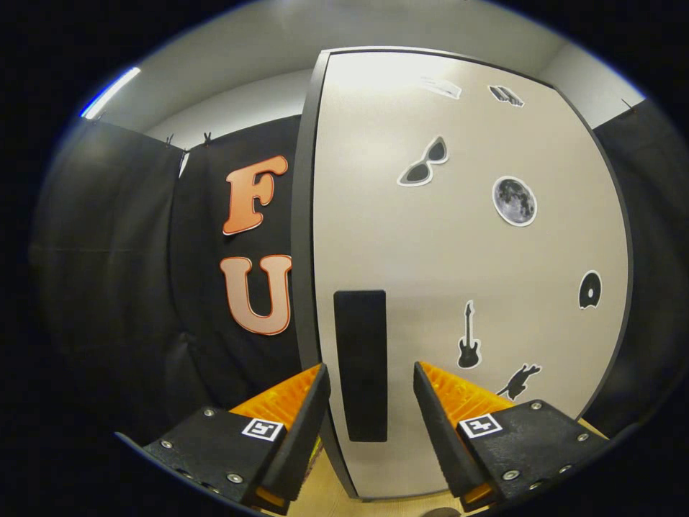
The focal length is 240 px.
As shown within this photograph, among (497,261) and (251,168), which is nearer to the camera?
(497,261)

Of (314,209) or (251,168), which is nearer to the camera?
(314,209)

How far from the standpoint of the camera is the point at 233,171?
2.738ft

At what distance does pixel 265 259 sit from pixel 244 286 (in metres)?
0.14

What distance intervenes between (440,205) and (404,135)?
74 millimetres

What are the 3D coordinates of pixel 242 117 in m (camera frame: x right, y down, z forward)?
(-0.518, -0.793, 0.876)

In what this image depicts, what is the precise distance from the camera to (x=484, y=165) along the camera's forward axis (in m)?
0.15

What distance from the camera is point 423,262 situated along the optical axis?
15.8cm

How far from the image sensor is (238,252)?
0.81 m

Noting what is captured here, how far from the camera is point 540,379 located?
13.2 centimetres

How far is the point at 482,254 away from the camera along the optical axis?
0.15 m

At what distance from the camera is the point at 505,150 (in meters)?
0.15

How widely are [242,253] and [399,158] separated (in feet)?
2.50

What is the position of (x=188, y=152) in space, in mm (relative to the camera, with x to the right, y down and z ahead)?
(-820, -631, 901)

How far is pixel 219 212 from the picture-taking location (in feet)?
2.74

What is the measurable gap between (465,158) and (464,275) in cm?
10.9

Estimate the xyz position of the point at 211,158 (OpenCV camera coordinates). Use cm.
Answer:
(-62.4, -52.6, 87.0)

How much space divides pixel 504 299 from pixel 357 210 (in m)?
0.14

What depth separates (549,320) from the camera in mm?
135

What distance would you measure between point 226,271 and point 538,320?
906 millimetres

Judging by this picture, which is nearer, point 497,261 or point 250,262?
point 497,261
